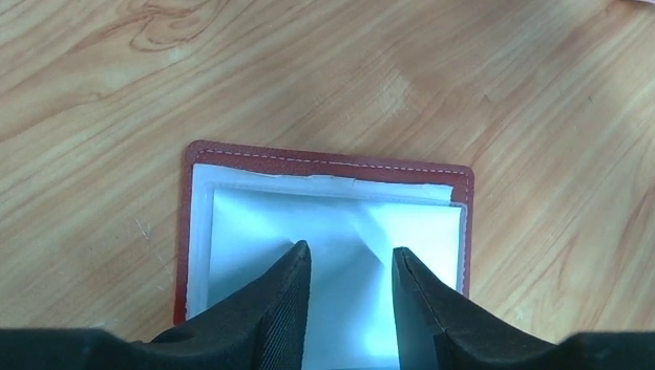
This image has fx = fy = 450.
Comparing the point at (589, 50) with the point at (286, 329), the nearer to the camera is the point at (286, 329).
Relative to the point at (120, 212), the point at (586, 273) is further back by 2.6 in.
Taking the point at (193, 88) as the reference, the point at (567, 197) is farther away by 2.2 in.
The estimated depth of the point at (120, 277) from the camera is 5.4 in.
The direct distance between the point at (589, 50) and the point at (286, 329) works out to 8.8 in.
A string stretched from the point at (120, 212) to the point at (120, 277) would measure 0.8 in.
